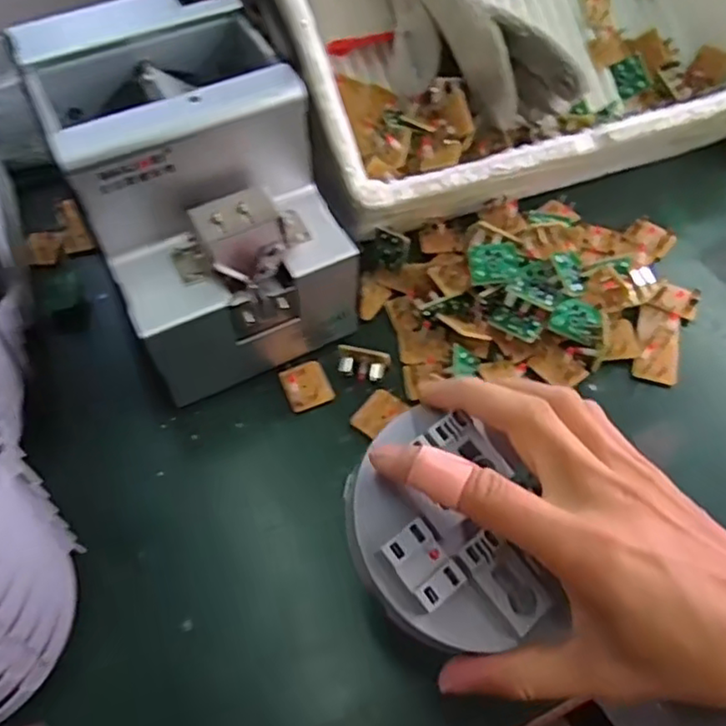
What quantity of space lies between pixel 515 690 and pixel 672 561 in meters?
0.08

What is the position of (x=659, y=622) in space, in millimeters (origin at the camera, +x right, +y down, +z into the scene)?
(101, 88, 217)

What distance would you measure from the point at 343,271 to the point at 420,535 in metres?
0.19

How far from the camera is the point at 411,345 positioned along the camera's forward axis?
0.40 m

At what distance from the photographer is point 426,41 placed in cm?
42.8

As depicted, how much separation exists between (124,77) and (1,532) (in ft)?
0.81

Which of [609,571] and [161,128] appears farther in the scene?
[161,128]

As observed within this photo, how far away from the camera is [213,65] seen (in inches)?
14.49

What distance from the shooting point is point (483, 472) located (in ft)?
0.77

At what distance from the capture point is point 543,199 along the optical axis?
469 millimetres

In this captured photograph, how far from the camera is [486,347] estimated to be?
15.82 inches

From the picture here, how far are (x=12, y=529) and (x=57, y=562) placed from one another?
4.8 cm

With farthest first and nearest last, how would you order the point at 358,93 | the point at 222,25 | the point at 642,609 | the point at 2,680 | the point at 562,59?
the point at 358,93
the point at 562,59
the point at 222,25
the point at 2,680
the point at 642,609

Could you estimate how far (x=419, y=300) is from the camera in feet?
1.33

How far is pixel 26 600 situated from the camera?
26.7 cm

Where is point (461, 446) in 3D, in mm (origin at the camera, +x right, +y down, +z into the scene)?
(42, 35, 269)

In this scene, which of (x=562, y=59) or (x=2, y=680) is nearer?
(x=2, y=680)

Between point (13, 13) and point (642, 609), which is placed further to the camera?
point (13, 13)

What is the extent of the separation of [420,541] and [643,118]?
0.34 metres

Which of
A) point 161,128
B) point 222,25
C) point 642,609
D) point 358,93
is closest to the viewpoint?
point 642,609

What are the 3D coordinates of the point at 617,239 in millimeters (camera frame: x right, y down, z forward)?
(178, -86, 445)

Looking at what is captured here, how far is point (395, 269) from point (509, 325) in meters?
0.09

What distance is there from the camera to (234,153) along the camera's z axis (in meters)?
0.35
